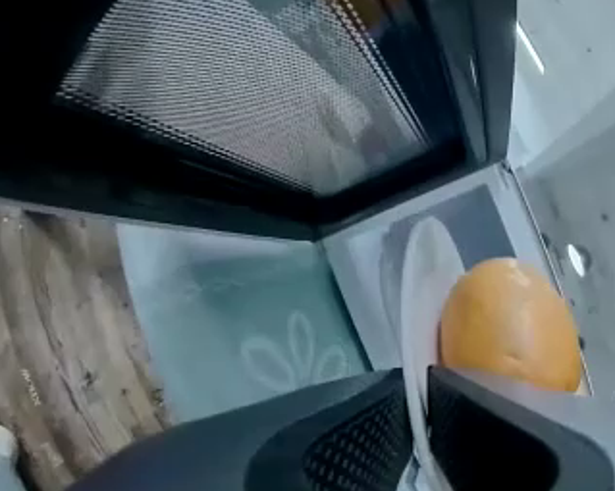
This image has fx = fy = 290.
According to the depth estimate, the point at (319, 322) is 33.3 centimetres from the camera.
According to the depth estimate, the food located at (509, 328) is 9.2 centimetres from the camera.
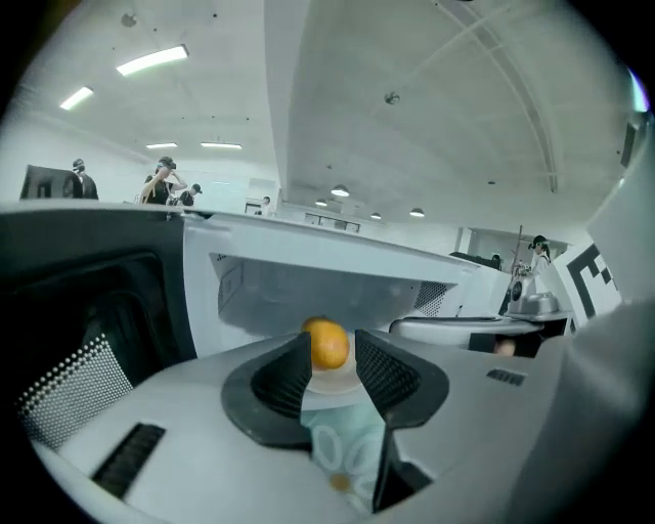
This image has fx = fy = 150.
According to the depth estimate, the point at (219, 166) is 344.2 centimetres from the camera.
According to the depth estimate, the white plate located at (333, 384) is 17.2 centimetres from the camera.
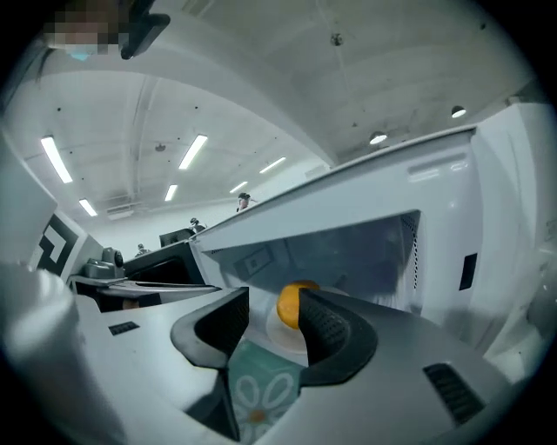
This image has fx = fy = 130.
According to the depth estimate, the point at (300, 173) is 470.9 centimetres from the camera.
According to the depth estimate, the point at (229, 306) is 6.8 centimetres from the camera.
